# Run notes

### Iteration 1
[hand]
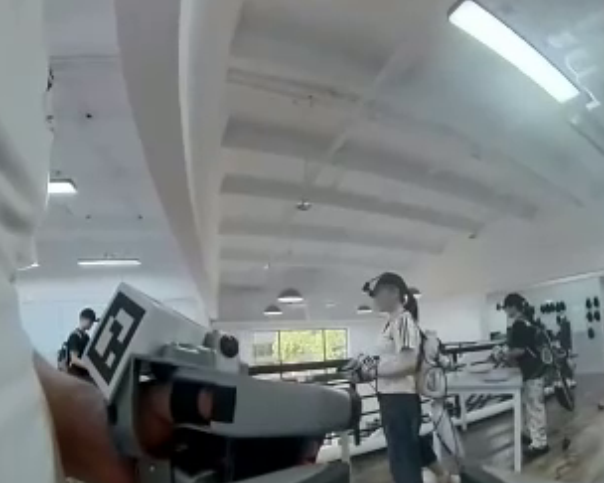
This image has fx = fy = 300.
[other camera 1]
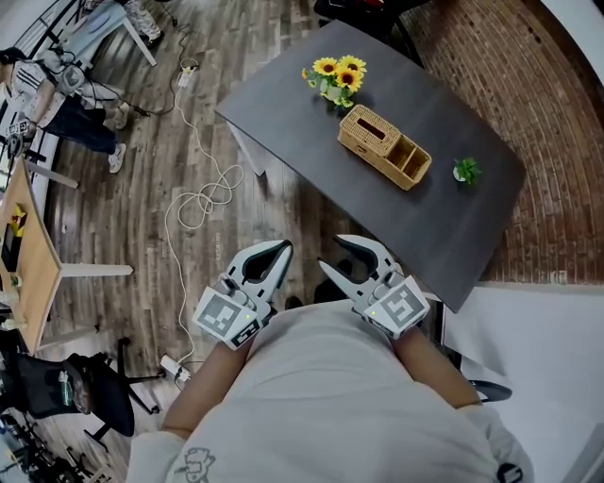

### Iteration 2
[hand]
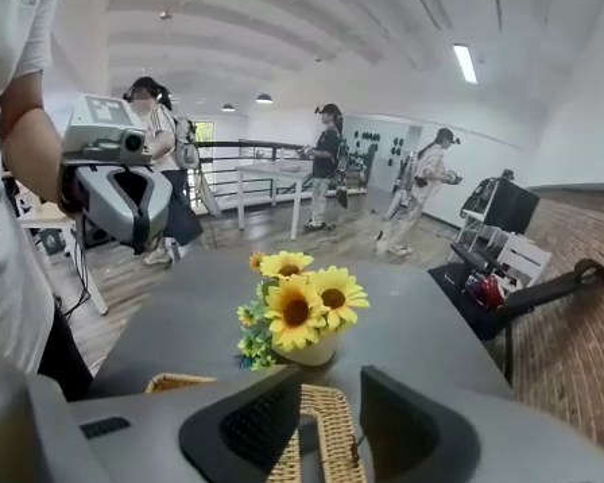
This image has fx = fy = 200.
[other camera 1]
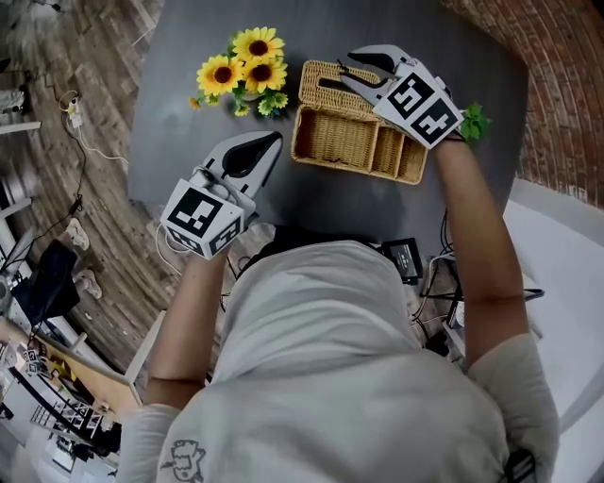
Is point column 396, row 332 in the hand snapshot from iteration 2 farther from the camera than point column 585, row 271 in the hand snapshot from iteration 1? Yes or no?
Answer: no
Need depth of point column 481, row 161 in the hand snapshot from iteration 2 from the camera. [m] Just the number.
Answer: 3.12
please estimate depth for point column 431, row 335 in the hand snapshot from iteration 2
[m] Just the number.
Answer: 0.37
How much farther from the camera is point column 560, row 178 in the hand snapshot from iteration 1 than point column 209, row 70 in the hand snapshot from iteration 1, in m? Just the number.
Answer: 1.10
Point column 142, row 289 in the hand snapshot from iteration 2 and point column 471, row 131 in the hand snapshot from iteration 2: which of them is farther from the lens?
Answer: point column 471, row 131 in the hand snapshot from iteration 2
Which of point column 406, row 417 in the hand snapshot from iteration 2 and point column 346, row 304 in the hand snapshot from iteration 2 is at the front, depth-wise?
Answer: point column 406, row 417 in the hand snapshot from iteration 2
